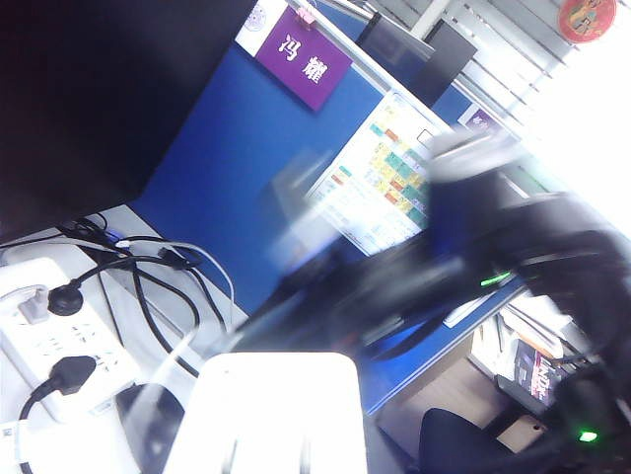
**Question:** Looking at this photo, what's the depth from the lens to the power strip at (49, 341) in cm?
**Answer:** 46.9 centimeters

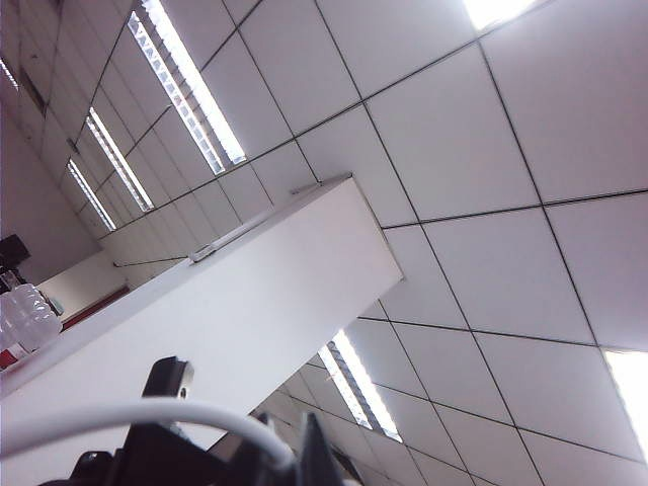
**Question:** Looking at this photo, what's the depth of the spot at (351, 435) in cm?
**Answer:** 365.9 centimeters

